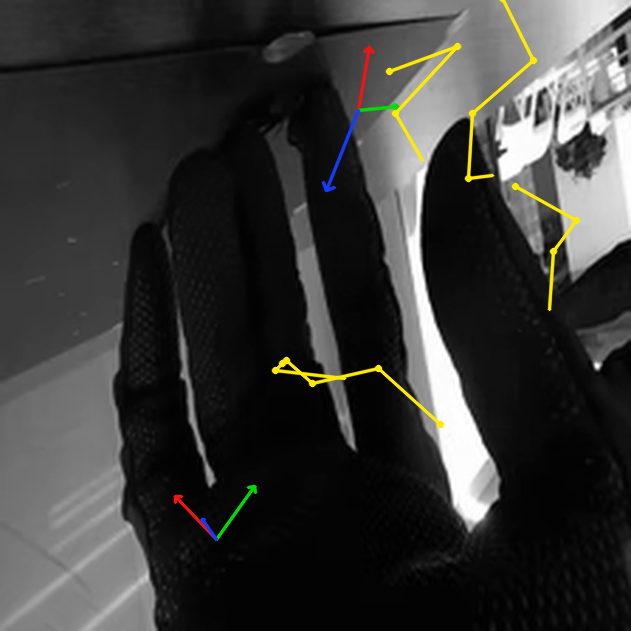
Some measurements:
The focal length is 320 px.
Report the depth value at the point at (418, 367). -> 119.1 cm
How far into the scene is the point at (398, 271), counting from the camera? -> 112.7 cm
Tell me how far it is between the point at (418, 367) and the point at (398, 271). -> 22.6 cm
